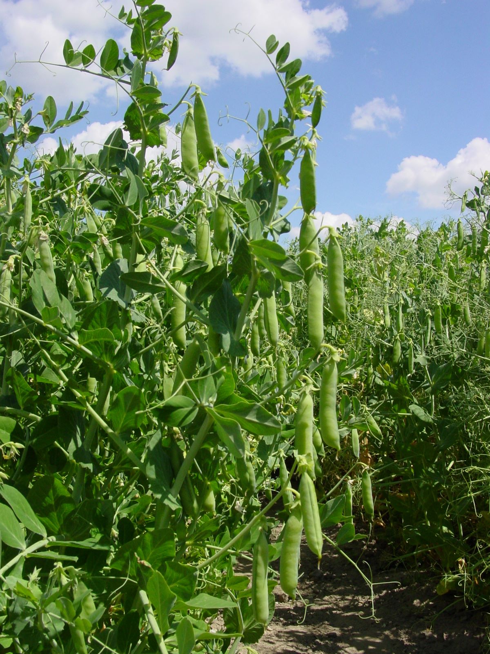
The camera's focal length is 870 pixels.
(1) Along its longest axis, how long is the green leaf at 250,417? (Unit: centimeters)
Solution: 5.0 cm
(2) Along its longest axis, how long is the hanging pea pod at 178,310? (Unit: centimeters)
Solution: 7.8 cm
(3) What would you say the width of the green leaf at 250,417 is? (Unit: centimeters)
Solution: 2.0 cm
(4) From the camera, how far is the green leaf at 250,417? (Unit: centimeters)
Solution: 62.9 cm
